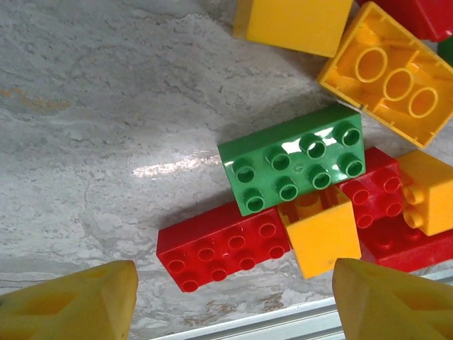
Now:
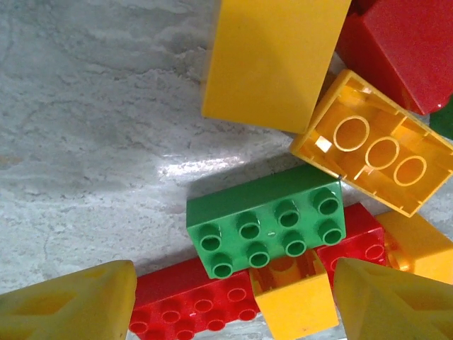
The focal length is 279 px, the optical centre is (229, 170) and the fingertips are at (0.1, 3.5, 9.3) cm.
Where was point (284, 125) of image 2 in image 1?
[316, 46]
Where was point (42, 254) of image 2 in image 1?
[82, 202]
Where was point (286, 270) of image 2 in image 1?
[311, 206]
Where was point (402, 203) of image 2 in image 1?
[416, 135]
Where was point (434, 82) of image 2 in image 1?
[445, 8]
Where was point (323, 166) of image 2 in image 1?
[347, 96]
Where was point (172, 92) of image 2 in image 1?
[207, 36]
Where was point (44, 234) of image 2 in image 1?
[85, 182]
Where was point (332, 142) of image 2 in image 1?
[354, 73]
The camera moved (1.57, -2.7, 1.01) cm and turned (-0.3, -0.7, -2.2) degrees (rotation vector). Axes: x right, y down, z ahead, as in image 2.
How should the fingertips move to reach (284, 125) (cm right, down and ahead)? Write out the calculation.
Same point in image 1: (316, 46)
Lens distortion: small
Corrected for the turn = (316, 46) rotated by (0.3, 0.7, 2.2) degrees = (325, 47)
Shift in y = 47 − 125 = -78 px
Pixels from centre = 47 − 170 = -123 px
Depth = (focal length × move down − pixels from centre × move ahead) ÷ shift = (279 × (-2.7) − (-123) × 1.01) ÷ (-78) = (-753.3 − (-124.23)) ÷ (-78) = -629.07 ÷ (-78) = 8.1 cm
Right of the camera = (x − centre x) × depth ÷ focal length = (284 − 229) × 8.1 ÷ 279 = 1.6 cm
Down from the camera = (y − centre y) × depth ÷ focal length = (125 − 170) × 8.1 ÷ 279 = -1.3 cm
Offset = (right, down, depth) − fingertips = (1.6, -1.3, 8.1) − (0.1, 3.5, 9.3) = (1.5, -4.8, -1.2) cm
Is that point where the fingertips would close? no
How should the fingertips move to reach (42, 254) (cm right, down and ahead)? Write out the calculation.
Same point in image 1: (82, 202)
Lens distortion: small
Corrected for the turn = (82, 202) rotated by (0.3, 0.7, 2.2) degrees = (85, 195)
Shift in y = 195 − 254 = -59 px
Pixels from centre = 195 − 170 = 25 px
Depth = (focal length × move down − pixels from centre × move ahead) ÷ shift = (279 × (-2.7) − 25 × 1.01) ÷ (-59) = (-753.3 − 25.25) ÷ (-59) = -778.55 ÷ (-59) = 13.2 cm
Right of the camera ≈ -9.0 cm
Down from the camera ≈ 4.0 cm
Offset = (right, down, depth) − fingertips = (-9.0, 4.0, 13.2) − (0.1, 3.5, 9.3) = (-9.1, 0.5, 3.9) cm
Is that point where the fingertips would close? no
